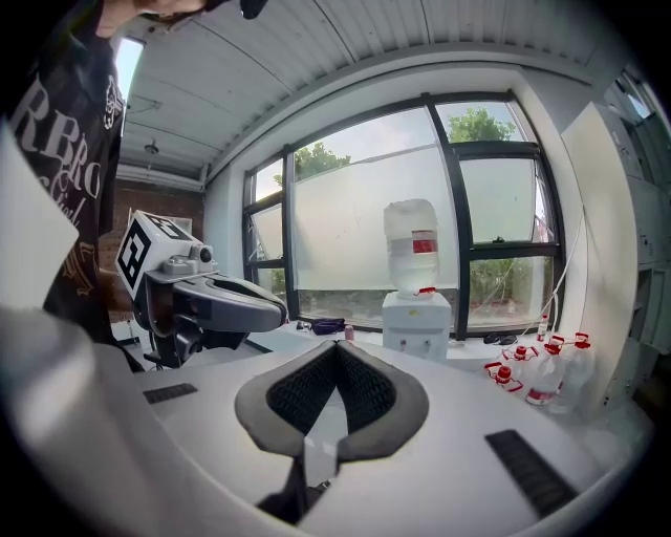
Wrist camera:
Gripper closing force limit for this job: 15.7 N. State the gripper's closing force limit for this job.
15.7 N
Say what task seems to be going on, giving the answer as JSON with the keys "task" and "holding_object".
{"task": "unclear; a gripper with open jaws is being held or moved in a room, with a second similar device nearby", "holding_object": false}
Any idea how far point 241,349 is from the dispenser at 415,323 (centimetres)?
209 cm
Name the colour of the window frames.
Black
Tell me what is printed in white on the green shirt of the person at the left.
The shirt is black, not green; it has white lettering.
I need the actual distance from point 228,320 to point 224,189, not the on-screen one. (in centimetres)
285 cm
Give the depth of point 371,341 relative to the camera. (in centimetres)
120 cm
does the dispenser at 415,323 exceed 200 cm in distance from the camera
No
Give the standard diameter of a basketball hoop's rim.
A standard basketball rim is 18 inches (about 46 cm) in inner diameter.
